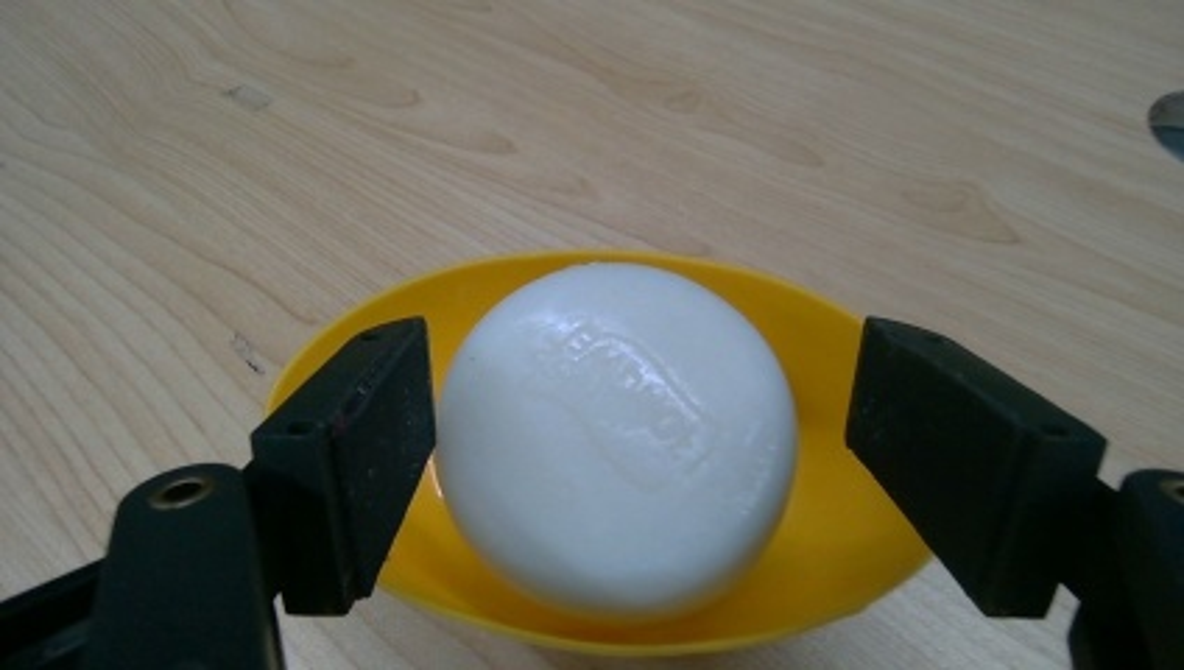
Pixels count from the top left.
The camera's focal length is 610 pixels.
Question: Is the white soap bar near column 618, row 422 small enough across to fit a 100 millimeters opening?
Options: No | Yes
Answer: Yes

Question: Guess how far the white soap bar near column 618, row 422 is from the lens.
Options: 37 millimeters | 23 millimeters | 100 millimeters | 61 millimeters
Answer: 100 millimeters

